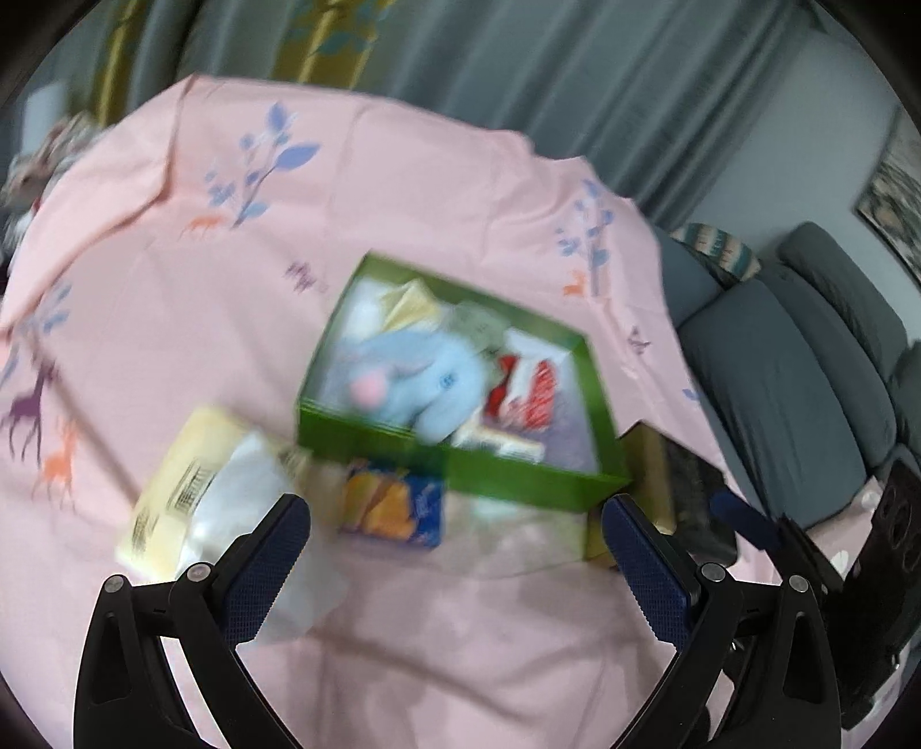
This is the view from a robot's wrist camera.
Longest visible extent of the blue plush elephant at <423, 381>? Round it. about 9 centimeters
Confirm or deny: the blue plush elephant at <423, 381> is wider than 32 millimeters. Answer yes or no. yes
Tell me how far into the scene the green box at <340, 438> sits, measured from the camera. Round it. about 23 centimeters
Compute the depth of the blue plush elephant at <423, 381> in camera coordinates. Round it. about 23 centimeters
